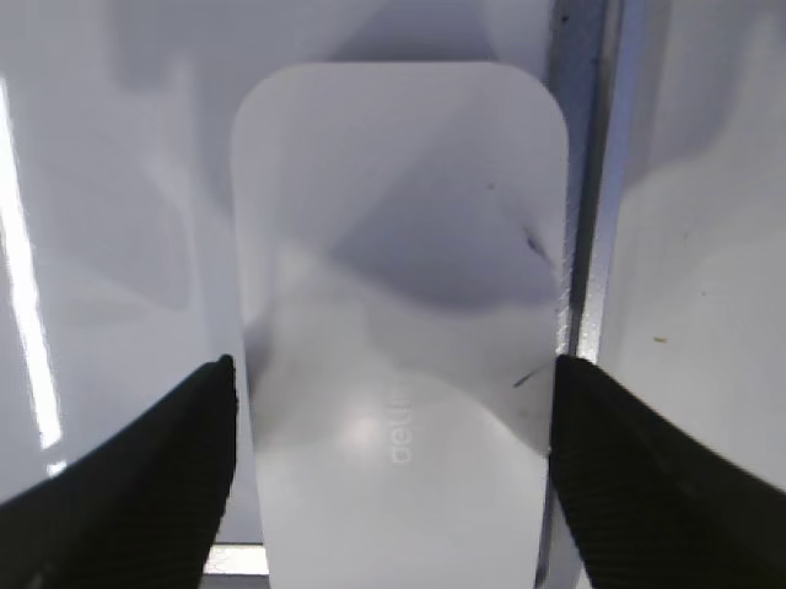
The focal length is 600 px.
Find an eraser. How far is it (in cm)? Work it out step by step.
Position in the image: (399, 307)
Opposite edges: (245, 325), (558, 325)
Size in pixels = 558 - 245 = 313 px
Real size ~ 6.0 cm
Distance from the camera = focal length * real size / size in pixels = 600 * 6.0 / 313 = 11.5 cm
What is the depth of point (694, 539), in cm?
7.0
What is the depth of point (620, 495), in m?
0.089
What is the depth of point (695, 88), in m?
0.141
